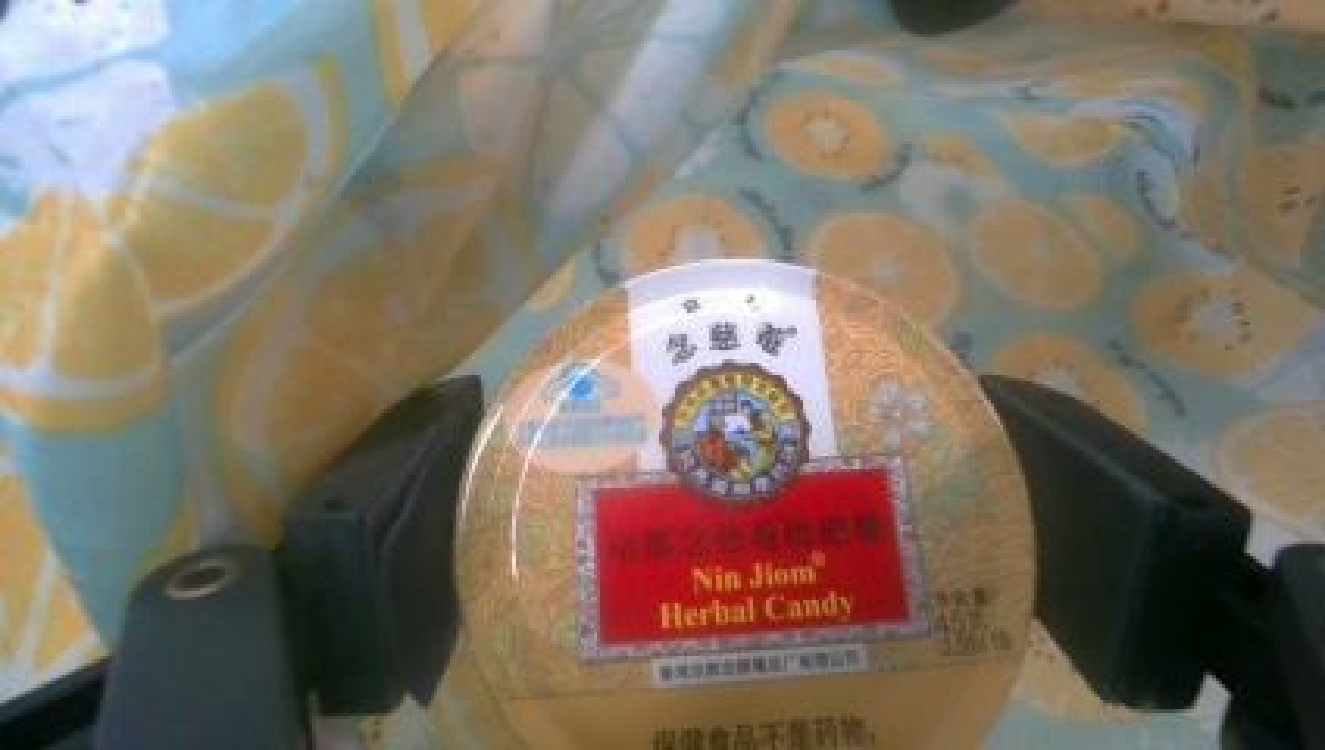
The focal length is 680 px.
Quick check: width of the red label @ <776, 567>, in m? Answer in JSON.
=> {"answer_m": 0.012}
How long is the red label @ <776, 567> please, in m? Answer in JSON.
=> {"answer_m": 0.031}
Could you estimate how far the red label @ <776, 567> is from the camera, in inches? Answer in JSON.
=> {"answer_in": 2.7}
